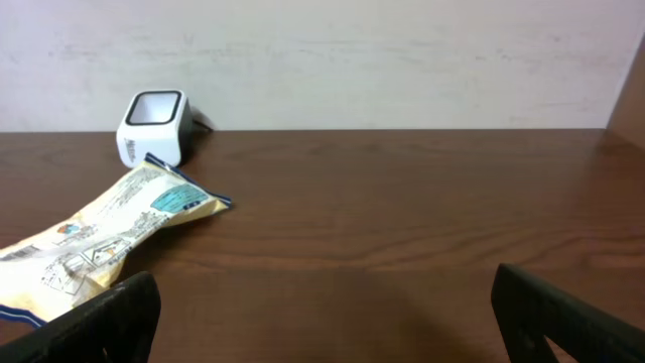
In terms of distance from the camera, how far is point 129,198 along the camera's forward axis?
0.375m

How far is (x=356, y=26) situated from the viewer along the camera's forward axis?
52.1 centimetres

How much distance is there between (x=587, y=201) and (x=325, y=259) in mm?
346

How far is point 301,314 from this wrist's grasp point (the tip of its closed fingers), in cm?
19.9

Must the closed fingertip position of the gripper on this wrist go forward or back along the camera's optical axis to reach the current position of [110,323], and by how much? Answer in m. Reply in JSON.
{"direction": "back", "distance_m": 0.023}

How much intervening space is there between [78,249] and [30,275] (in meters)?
0.038

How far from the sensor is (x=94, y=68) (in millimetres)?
550

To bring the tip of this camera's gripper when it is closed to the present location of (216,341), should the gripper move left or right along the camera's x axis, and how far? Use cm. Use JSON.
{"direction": "left", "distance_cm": 8.2}

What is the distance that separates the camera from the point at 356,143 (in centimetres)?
56.1

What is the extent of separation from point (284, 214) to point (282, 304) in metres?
0.128

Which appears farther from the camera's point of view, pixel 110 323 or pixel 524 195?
pixel 524 195

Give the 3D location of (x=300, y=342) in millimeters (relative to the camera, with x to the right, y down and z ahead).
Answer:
(-15, 127, 255)

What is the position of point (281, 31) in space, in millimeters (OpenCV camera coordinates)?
(-61, -238, 524)

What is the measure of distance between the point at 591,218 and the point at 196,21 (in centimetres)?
60.9

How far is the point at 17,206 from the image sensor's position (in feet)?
1.356

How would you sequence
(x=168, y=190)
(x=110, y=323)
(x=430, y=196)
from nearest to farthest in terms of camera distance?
(x=110, y=323) < (x=168, y=190) < (x=430, y=196)

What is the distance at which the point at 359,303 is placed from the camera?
0.285 meters

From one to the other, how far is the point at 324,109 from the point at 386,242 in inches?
12.48

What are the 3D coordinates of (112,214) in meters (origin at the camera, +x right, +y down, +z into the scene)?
(-0.230, 0.038, 0.360)

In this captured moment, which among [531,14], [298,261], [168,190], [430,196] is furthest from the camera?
[531,14]

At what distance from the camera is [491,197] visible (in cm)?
42.0

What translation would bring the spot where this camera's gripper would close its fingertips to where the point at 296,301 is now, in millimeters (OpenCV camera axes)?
(-20, 72, 192)

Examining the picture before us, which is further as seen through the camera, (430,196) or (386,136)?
(386,136)

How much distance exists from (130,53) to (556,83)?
733mm

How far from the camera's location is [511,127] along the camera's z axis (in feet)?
2.002

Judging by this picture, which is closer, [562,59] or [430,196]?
[430,196]

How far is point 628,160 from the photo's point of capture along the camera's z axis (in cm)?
50.0
